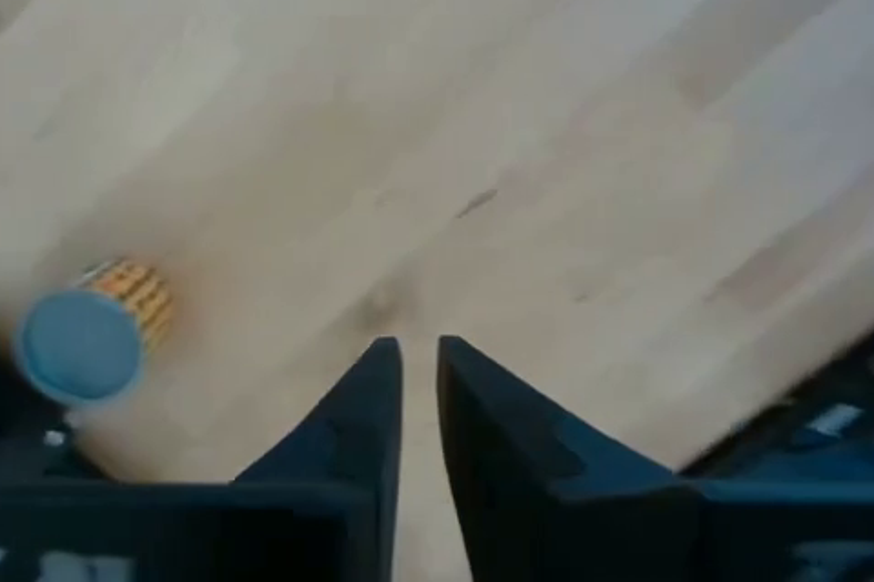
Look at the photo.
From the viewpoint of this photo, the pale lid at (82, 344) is 297 mm away.
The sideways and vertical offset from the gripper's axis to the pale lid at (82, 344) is 149 mm left and 86 mm down.
